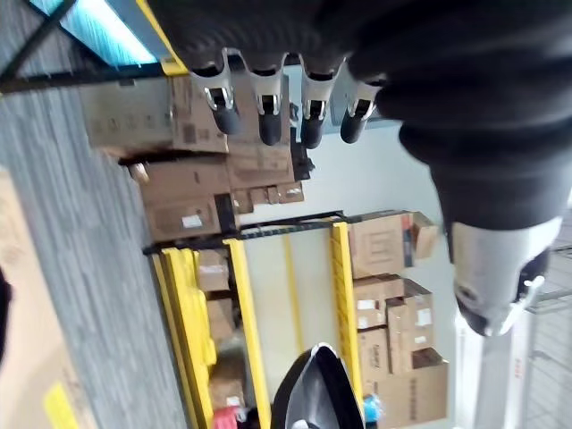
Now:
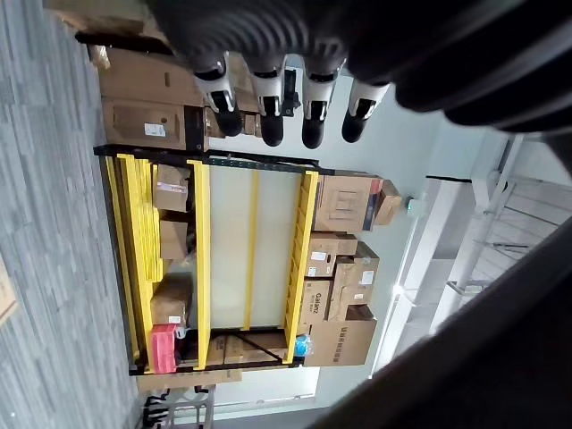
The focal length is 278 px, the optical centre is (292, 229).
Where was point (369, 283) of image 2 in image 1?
[428, 323]
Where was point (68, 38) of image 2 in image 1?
[112, 166]
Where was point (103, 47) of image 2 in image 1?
[140, 164]
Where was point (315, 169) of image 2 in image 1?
[342, 219]
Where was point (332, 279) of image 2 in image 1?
[386, 326]
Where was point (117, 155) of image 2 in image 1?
[162, 251]
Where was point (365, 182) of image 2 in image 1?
[395, 220]
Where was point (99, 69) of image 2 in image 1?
[140, 183]
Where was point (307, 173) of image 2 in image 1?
[335, 226]
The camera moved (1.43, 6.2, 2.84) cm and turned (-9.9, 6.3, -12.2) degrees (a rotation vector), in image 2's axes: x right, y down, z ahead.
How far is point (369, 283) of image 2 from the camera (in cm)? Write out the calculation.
Same point in image 1: (428, 323)
Lens distortion: small
With the camera's turn undone = (428, 323) rotated by (9.9, -6.3, 12.2) degrees = (371, 290)
Disparity in y = 290 - 283 = 7 px, too small to triangulate
Estimated depth ≈ 216.2 cm
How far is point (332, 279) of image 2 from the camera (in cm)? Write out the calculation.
Same point in image 1: (386, 326)
Lens distortion: small
With the camera's turn undone = (386, 326) rotated by (9.9, -6.3, 12.2) degrees = (334, 286)
Disparity in y = 286 - 279 = 7 px, too small to triangulate
Estimated depth ≈ 210.2 cm
